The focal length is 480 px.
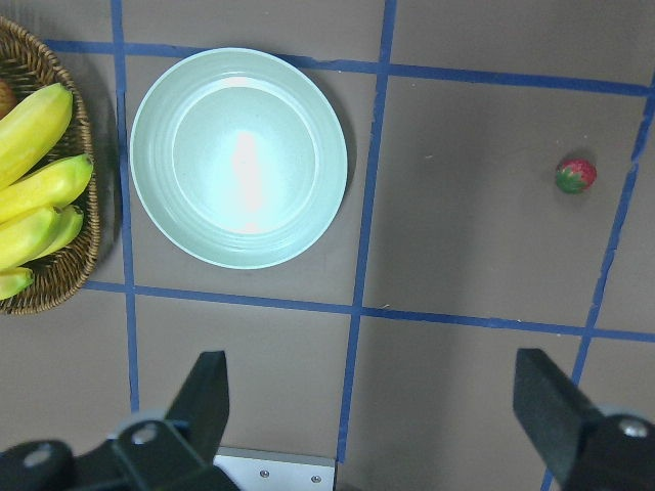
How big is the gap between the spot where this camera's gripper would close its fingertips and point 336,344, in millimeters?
348

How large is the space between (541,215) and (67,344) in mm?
508

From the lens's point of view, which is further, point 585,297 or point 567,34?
point 585,297

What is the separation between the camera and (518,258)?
0.463 m

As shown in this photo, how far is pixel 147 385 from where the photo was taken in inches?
20.77

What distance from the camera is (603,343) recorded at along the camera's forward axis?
1.594 feet

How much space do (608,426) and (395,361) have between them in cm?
41.1

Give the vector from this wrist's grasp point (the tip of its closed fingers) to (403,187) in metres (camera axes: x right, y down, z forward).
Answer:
(0.052, -0.091, 0.289)

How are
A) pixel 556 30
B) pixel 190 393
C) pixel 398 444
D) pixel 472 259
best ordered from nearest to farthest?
1. pixel 190 393
2. pixel 556 30
3. pixel 472 259
4. pixel 398 444

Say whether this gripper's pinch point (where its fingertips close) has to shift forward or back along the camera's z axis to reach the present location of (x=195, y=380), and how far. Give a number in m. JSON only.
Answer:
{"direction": "back", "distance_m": 0.035}

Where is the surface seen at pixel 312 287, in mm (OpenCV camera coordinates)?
(-23, 44, 483)

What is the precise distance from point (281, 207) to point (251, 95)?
10.4 centimetres

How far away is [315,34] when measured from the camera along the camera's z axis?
0.412m

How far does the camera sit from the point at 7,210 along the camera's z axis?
0.404 meters

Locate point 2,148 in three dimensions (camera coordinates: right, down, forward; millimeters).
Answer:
(-262, -75, 374)

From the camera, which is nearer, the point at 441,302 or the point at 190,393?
the point at 190,393

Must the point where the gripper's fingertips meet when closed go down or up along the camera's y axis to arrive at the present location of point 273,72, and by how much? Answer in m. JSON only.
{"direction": "up", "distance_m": 0.184}

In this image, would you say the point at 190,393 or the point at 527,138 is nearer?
the point at 190,393

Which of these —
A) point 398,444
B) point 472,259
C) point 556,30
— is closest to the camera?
point 556,30

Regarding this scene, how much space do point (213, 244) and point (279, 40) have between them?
0.641ft

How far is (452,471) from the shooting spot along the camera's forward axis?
1.781ft

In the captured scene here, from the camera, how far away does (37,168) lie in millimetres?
435

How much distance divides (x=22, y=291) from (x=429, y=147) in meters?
0.419

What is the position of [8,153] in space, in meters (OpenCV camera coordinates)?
(-0.258, -0.071, 0.376)

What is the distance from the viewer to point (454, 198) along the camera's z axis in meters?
0.449

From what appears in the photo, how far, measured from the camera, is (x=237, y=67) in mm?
408

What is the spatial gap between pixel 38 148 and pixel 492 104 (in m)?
0.385
